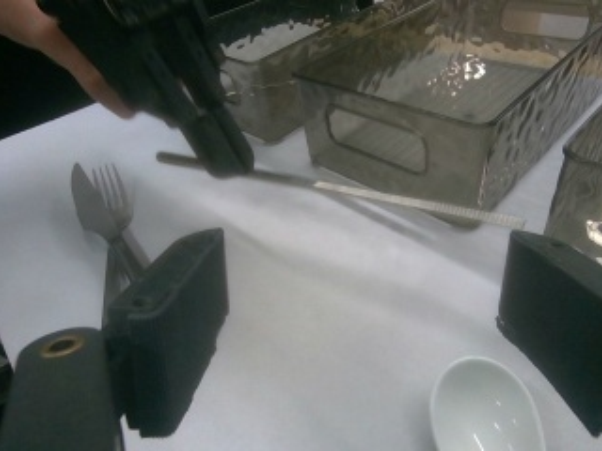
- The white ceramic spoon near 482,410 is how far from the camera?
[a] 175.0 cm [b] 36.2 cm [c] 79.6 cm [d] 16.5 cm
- d
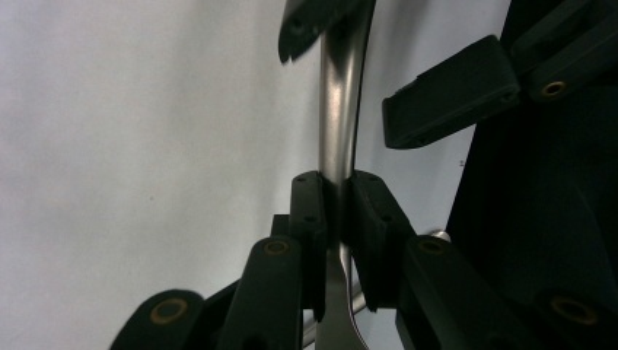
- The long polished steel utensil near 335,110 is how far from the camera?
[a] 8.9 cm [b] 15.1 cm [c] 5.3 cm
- a
